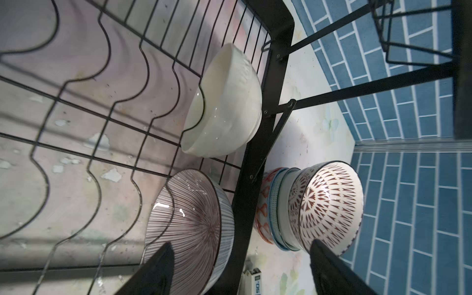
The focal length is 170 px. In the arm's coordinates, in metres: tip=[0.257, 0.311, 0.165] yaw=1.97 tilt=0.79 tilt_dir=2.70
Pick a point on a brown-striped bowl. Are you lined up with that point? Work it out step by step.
Brown-striped bowl: at (188, 224)
Spot straight below the gripper: (173, 202)
Error right in the picture ≈ 0.016 m
Error up in the picture ≈ -0.025 m
Picture right, in the arm's axes = (cos(yaw), sin(yaw)) = (cos(1.97), sin(1.97)) = (-0.389, 0.921)
Picture up, in the arm's axes = (-sin(yaw), cos(yaw)) = (-0.921, -0.389)
Move = error right × picture right + error up × picture up = 0.016 × (-0.389, 0.921) + (-0.025) × (-0.921, -0.389) = (0.017, 0.024) m
Goal = tip + move = (0.257, 0.311) + (0.017, 0.024) = (0.274, 0.335) m
Length of the move = √(0.017² + 0.024²) = 0.029 m
Lined up (within 0.02 m)? 0.029 ≥ 0.02, so no
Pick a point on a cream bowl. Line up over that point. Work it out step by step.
Cream bowl: at (224, 107)
Spot straight below the gripper: (173, 202)
Error right in the picture ≈ 0.014 m
Error up in the picture ≈ 0.087 m
Picture right, in the arm's axes = (cos(yaw), sin(yaw)) = (cos(1.97), sin(1.97)) = (-0.389, 0.921)
Picture up, in the arm's axes = (-sin(yaw), cos(yaw)) = (-0.921, -0.389)
Move = error right × picture right + error up × picture up = 0.014 × (-0.389, 0.921) + 0.087 × (-0.921, -0.389) = (-0.086, -0.021) m
Goal = tip + move = (0.257, 0.311) + (-0.086, -0.021) = (0.171, 0.290) m
Length of the move = √((-0.086)² + (-0.021)²) = 0.089 m
Lined up to begin with (within 0.02 m)? 0.089 ≥ 0.02, so no
